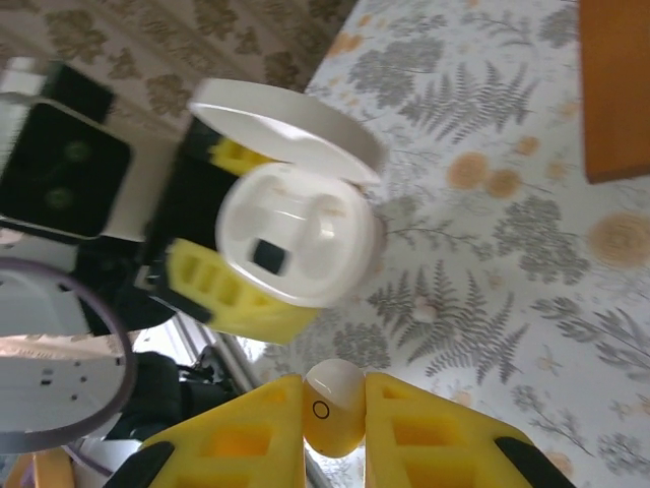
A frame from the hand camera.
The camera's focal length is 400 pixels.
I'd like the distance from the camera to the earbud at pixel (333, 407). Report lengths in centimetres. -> ~8.4 centimetres
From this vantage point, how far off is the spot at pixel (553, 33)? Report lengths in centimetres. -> ~37.5 centimetres
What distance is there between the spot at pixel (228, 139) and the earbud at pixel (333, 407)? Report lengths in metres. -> ~0.113 metres
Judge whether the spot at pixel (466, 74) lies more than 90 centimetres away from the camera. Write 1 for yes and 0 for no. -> 0
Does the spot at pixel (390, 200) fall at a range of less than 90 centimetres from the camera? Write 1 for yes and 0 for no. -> 1
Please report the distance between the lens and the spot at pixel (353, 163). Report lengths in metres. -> ~0.099 metres
